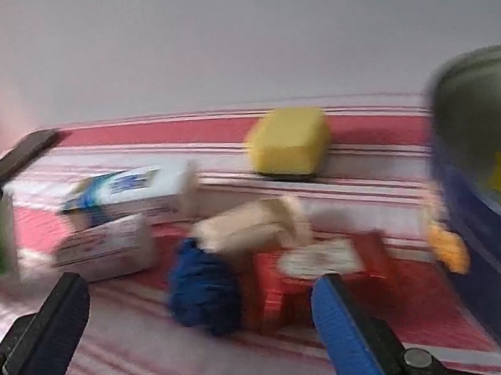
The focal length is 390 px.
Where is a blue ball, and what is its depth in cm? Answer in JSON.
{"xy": [205, 291], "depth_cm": 19.5}
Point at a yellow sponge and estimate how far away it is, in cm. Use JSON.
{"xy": [290, 140], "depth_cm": 30.1}
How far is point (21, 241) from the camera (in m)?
0.34
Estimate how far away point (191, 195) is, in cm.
29.5
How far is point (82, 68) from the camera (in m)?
0.52
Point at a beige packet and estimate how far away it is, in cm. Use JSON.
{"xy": [252, 225], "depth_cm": 22.9}
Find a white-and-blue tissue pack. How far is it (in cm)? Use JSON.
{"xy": [132, 187], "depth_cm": 30.3}
